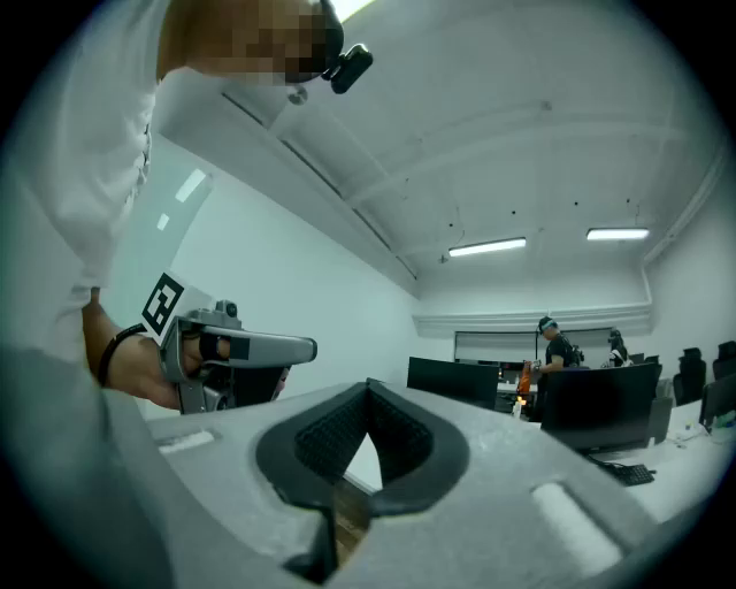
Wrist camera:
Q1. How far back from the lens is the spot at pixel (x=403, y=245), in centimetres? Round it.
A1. Somewhere near 361 centimetres.

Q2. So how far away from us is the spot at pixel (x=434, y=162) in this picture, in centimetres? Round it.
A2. That's 178 centimetres.

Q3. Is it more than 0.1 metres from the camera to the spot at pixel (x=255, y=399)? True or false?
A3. True

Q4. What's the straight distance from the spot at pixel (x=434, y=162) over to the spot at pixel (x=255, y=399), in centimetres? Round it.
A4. Just about 257 centimetres.

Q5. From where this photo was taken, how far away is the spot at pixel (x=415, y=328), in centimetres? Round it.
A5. It's about 400 centimetres away.

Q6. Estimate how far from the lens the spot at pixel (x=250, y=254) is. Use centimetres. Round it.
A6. I'd say 144 centimetres.

